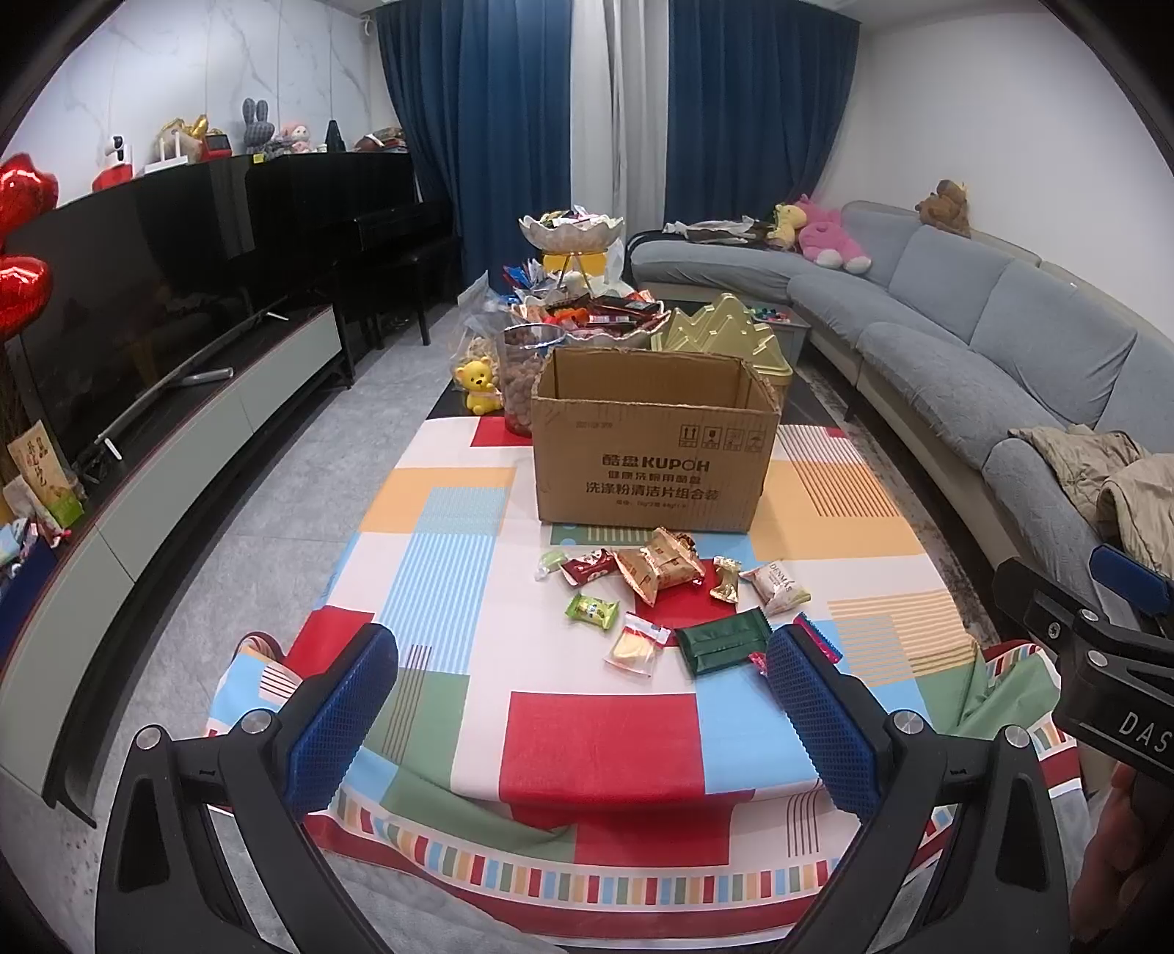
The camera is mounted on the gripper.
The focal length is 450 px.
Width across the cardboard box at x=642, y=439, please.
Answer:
Roughly 226mm
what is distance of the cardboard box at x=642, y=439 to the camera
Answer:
Roughly 409mm
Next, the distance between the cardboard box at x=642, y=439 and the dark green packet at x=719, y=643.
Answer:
Roughly 196mm
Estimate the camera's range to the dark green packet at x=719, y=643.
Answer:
Roughly 362mm
